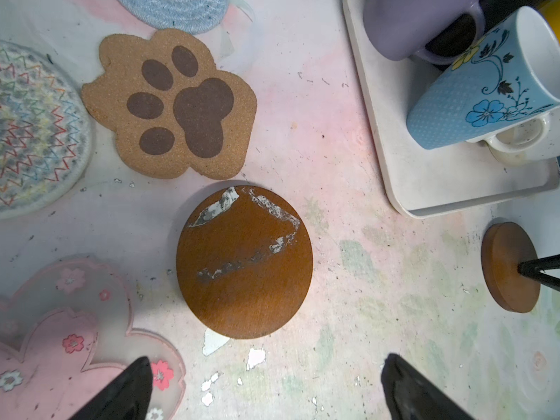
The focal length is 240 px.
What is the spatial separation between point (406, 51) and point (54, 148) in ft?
1.16

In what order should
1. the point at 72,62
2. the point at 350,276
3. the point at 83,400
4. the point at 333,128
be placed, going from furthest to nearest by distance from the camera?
1. the point at 333,128
2. the point at 350,276
3. the point at 72,62
4. the point at 83,400

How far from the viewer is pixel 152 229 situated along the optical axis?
6.47 inches

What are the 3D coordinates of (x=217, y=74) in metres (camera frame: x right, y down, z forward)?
(-0.054, -0.106, 0.205)

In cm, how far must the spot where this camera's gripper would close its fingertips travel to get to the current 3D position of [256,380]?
10.6

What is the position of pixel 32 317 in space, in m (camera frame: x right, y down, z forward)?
(-0.147, 0.059, 0.127)

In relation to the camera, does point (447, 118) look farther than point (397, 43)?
No

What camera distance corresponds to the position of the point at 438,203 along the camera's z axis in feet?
0.97

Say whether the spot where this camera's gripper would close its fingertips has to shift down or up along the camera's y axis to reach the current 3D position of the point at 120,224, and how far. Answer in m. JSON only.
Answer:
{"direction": "up", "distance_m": 0.048}

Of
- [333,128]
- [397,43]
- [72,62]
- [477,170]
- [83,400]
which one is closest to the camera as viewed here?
[83,400]

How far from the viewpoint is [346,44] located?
0.935 ft

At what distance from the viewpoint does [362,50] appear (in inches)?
11.47

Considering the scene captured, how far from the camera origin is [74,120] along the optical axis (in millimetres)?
154

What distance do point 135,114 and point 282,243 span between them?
14.2 cm

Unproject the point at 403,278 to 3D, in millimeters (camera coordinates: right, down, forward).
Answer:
(130, 69, 253)

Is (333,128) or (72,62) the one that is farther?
(333,128)

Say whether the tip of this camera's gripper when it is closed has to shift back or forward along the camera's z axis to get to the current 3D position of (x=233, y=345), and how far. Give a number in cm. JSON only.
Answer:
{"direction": "forward", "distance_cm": 8.1}

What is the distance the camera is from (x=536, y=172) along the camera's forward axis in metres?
0.41

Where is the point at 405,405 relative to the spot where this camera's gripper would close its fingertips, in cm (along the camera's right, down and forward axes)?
(4.8, 0.4, -1.3)

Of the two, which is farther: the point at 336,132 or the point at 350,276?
the point at 336,132

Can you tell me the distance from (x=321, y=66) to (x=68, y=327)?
29.9 cm

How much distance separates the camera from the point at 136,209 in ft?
0.53

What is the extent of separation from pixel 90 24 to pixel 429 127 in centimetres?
31.8

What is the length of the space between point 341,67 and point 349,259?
196mm

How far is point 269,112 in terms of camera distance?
22.5 centimetres

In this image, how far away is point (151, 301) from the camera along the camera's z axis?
0.15 metres

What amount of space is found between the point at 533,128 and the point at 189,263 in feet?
1.35
